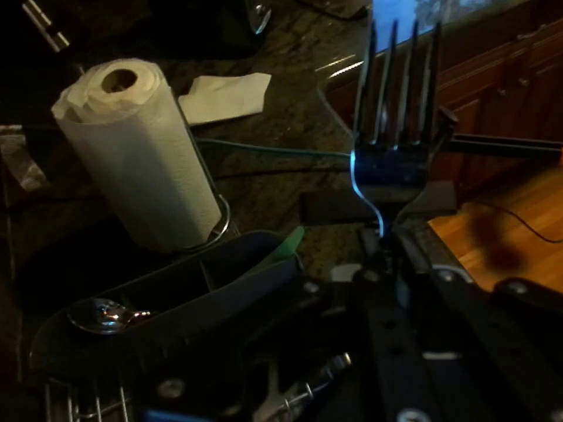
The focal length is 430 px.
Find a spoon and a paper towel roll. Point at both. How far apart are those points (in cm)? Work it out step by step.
Spoon: pixel (101, 316), depth: about 45.7 cm
Paper towel roll: pixel (142, 157), depth: about 51.4 cm
Difference across the image: about 17.8 cm
Depth difference = 51.4 - 45.7 = 5.7 cm
Distance = sqrt(difference across the image^2 + depth difference^2) = sqrt(17.8^2 + 5.7^2) = 18.7 cm
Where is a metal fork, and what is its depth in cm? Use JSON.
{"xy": [393, 167], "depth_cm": 15.1}
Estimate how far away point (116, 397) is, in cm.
52.6
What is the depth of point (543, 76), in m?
1.238
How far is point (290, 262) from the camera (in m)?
0.498
